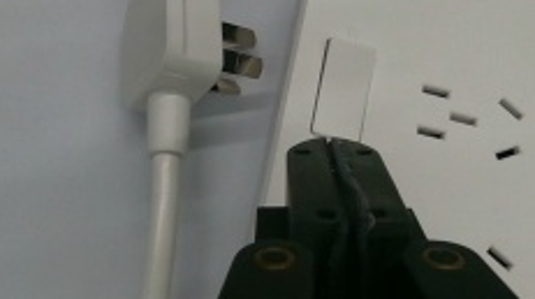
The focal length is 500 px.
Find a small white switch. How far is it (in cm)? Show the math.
Pixel: (350, 56)
Opposite edges: (321, 85), (367, 94)
Size in pixels = √((367 - 321)² + (94 - 85)²) = 47 px
Real size ≈ 1.3 cm
Depth = focal length · real size / size in pixels = 500 · 1.3 / 47 = 13.8 cm
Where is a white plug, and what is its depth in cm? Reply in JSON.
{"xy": [179, 35], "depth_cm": 12.5}
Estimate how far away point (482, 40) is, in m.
0.151
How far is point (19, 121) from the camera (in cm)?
14.9
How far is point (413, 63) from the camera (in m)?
0.146
